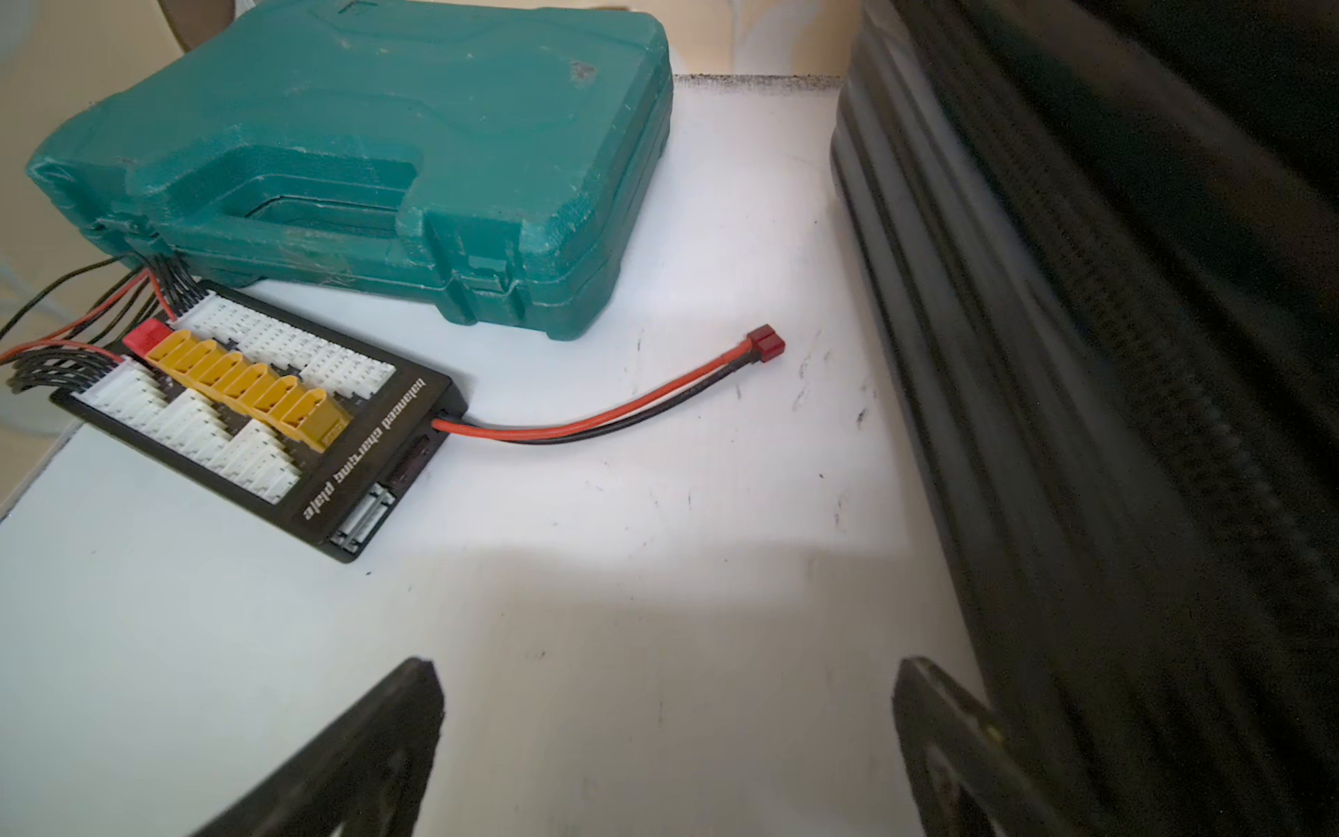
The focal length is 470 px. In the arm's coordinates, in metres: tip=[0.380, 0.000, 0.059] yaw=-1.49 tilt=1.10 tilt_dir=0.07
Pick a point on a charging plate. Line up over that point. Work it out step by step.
Charging plate: pixel (253, 413)
Where the gripper would land: (666, 709)
Gap right in the image ≈ -0.149 m
Gap up in the image ≈ 0.085 m
Image right, in the arm's axes = (cos(yaw), sin(yaw)) = (cos(-1.49), sin(-1.49)) = (0.081, -0.997)
Image up, in the arm's axes = (-sin(yaw), cos(yaw)) = (0.997, 0.081)
Move = gap right · image right + gap up · image up = -0.149 · (0.081, -0.997) + 0.085 · (0.997, 0.081) = (0.073, 0.155) m
Target = tip + move = (0.380, 0.000) + (0.073, 0.155) = (0.453, 0.155) m
Length of the move = √(0.073² + 0.155²) = 0.171 m
Lined up to begin with (within 0.02 m)? 0.171 ≥ 0.02, so no
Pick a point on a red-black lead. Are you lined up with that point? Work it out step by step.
Red-black lead: pixel (616, 413)
Where the gripper would land: (666, 709)
Gap right in the image ≈ -0.019 m
Gap up in the image ≈ 0.092 m
Image right, in the arm's axes = (cos(yaw), sin(yaw)) = (cos(-1.49), sin(-1.49)) = (0.081, -0.997)
Image up, in the arm's axes = (-sin(yaw), cos(yaw)) = (0.997, 0.081)
Move = gap right · image right + gap up · image up = -0.019 · (0.081, -0.997) + 0.092 · (0.997, 0.081) = (0.090, 0.026) m
Target = tip + move = (0.380, 0.000) + (0.090, 0.026) = (0.470, 0.026) m
Length of the move = √(0.090² + 0.026²) = 0.094 m
Lined up (within 0.02 m)? 0.094 ≥ 0.02, so no
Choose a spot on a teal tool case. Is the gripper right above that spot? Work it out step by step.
Teal tool case: pixel (362, 159)
Where the gripper would land: (666, 709)
Gap right in the image ≈ -0.128 m
Gap up in the image ≈ 0.183 m
Image right, in the arm's axes = (cos(yaw), sin(yaw)) = (cos(-1.49), sin(-1.49)) = (0.081, -0.997)
Image up, in the arm's axes = (-sin(yaw), cos(yaw)) = (0.997, 0.081)
Move = gap right · image right + gap up · image up = -0.128 · (0.081, -0.997) + 0.183 · (0.997, 0.081) = (0.172, 0.142) m
Target = tip + move = (0.380, 0.000) + (0.172, 0.142) = (0.552, 0.142) m
Length of the move = √(0.172² + 0.142²) = 0.223 m
Lined up (within 0.02 m)? 0.223 ≥ 0.02, so no
